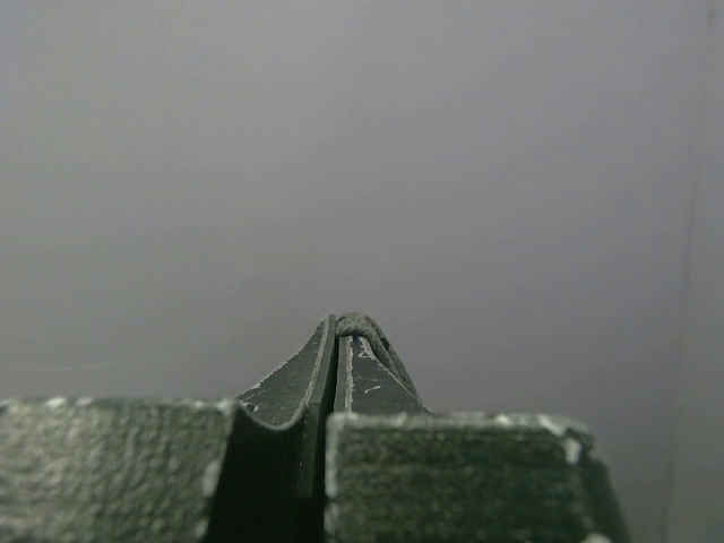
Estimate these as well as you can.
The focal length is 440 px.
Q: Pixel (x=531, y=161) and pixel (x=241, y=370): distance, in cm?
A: 28.1 cm.
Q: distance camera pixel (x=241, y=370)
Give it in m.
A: 0.306 m.
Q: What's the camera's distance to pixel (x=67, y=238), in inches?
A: 9.6 in.
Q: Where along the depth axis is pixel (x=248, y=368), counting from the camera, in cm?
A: 30.8 cm.
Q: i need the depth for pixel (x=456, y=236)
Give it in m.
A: 0.353 m.
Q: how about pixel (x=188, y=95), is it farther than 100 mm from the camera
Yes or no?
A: Yes.
